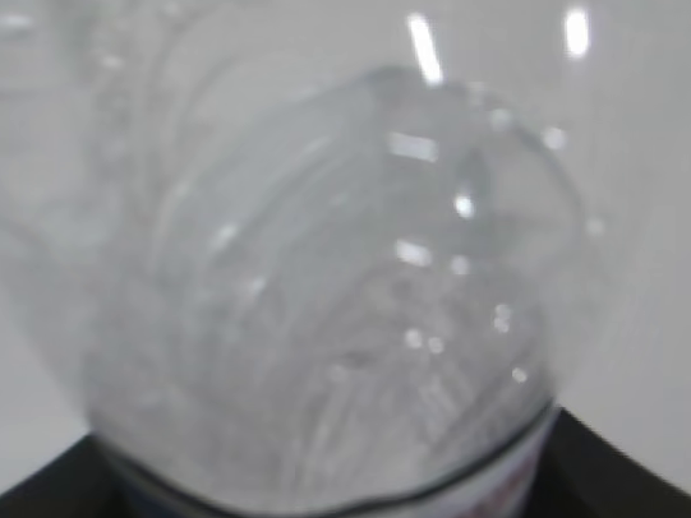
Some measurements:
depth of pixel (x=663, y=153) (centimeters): 31.1
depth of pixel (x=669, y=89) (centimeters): 31.3
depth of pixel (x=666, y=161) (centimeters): 31.0
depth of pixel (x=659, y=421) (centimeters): 29.5
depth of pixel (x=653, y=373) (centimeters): 29.8
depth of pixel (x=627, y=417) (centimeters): 30.0
